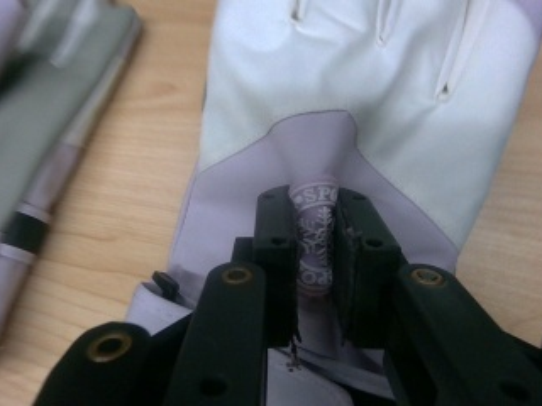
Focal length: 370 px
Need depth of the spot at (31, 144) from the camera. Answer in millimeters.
183 mm.
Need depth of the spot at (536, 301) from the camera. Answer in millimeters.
150 mm.
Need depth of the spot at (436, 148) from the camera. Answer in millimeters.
116 mm.
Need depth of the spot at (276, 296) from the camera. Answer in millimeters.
72 mm.
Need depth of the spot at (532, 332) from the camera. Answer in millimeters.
146 mm.
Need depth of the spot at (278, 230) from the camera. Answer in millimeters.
78 mm.
